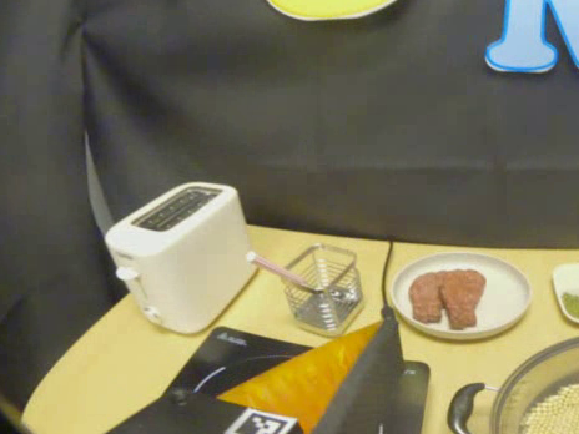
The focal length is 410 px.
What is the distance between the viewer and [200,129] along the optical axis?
841 millimetres

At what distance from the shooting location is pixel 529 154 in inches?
22.07

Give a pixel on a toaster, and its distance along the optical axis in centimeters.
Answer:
[181,257], 57.1 centimeters

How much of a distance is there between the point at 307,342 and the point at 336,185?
34.5cm

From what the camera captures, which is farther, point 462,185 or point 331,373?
point 462,185

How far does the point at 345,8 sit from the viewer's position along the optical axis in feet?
1.926

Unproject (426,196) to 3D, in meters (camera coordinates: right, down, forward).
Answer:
(0.246, -0.041, 0.686)

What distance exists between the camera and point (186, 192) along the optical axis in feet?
2.337

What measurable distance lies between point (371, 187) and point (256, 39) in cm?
38.4

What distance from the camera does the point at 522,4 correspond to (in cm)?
45.1

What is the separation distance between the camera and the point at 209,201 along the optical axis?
0.677m

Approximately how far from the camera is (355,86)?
2.111 feet

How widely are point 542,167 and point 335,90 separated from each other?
395 millimetres

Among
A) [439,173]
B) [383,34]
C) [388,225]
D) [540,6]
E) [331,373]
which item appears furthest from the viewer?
[388,225]

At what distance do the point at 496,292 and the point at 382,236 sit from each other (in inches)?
10.51

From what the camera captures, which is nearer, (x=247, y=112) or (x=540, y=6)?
(x=540, y=6)

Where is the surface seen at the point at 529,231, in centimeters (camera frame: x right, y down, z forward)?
(43.0, 4.1, 63.0)

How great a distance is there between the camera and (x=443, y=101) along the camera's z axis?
0.587 meters

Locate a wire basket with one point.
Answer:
(325, 288)
